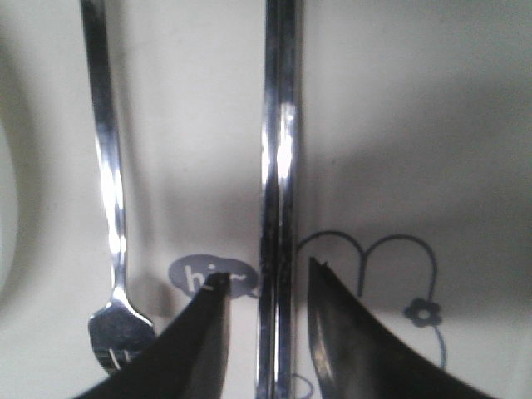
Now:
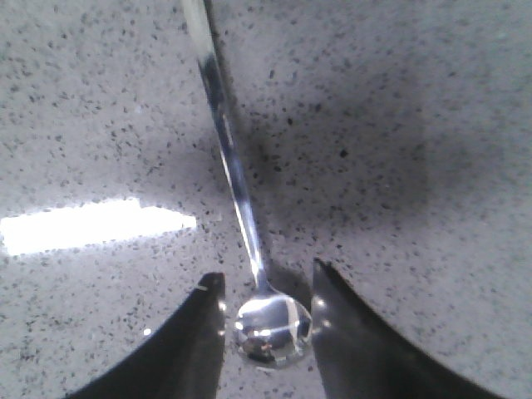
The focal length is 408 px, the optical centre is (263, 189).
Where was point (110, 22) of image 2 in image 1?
out of view
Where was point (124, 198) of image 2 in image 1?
out of view
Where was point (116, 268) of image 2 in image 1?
out of view
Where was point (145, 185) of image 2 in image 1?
out of view
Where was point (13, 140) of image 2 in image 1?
out of view
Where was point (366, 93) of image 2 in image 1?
out of view
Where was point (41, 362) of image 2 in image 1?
out of view
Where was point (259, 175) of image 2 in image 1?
out of view
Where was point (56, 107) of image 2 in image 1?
out of view
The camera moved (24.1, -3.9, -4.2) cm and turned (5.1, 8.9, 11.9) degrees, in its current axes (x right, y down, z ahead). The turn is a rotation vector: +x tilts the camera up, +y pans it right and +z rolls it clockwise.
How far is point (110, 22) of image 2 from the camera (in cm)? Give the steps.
In image 1: out of view, so can't triangulate
Estimated depth ≈ 16.1 cm
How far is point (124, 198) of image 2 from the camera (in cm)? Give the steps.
In image 1: out of view, so can't triangulate
Estimated depth ≈ 17.4 cm
